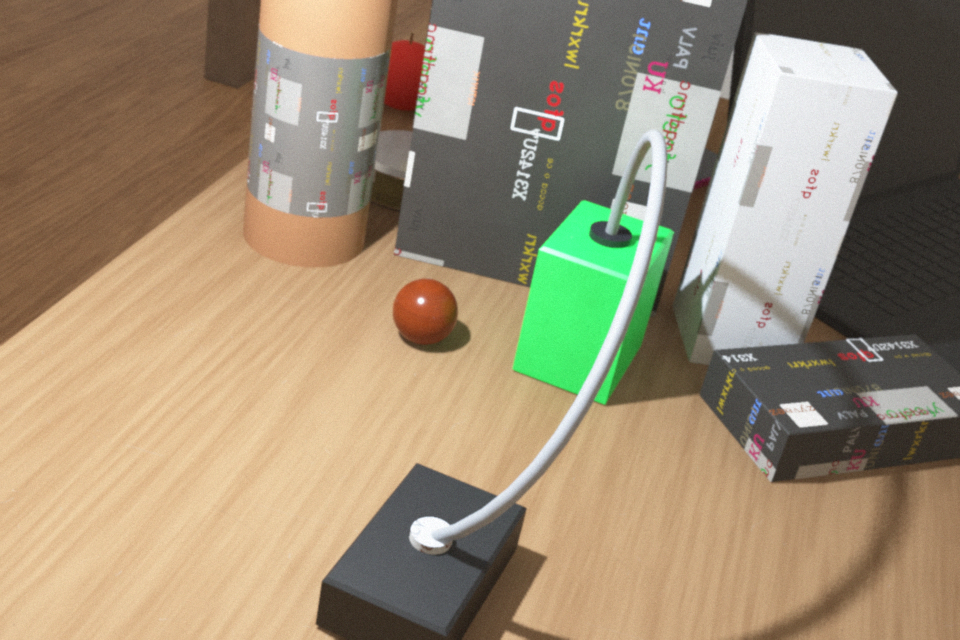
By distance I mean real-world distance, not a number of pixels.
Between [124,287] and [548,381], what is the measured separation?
282 millimetres

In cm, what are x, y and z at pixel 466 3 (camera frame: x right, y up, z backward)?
(-0.9, 20.4, -79.5)

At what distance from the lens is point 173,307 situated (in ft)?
2.596

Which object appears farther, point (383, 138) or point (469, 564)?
point (383, 138)

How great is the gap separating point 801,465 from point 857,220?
1.272ft

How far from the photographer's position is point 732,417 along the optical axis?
0.775 meters

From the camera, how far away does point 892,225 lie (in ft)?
3.494

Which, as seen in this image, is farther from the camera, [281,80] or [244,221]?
[244,221]

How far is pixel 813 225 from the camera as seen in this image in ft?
2.583

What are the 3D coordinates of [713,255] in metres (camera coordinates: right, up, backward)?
(0.155, 0.043, -0.819)

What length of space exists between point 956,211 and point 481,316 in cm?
51.7

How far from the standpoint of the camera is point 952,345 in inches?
35.54

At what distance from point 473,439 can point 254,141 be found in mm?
266

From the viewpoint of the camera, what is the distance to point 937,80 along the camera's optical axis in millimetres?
1113

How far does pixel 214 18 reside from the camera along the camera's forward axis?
301.3 cm

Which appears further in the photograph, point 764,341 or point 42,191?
point 42,191

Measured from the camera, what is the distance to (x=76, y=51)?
3113mm
